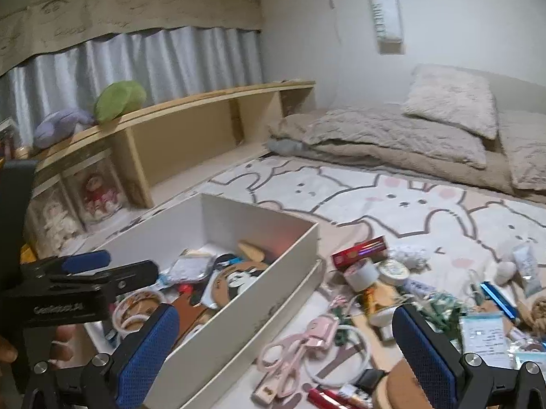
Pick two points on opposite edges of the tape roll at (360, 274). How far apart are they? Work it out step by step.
Real size ≈ 4.5 cm
Edges: (348, 284), (375, 266)
Size in pixels = √((375 − 348)² + (284 − 266)²) = 32 px
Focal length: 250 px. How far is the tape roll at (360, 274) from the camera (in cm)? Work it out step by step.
Depth = focal length × real size / size in pixels = 250 × 4.5 / 32 = 35.2 cm
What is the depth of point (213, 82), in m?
1.041
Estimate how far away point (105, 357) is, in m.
0.063
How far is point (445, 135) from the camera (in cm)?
70.0
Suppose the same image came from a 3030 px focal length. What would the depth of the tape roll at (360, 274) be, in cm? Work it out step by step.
Depth = focal length × real size / size in pixels = 3030 × 4.5 / 32 = 426.1 cm
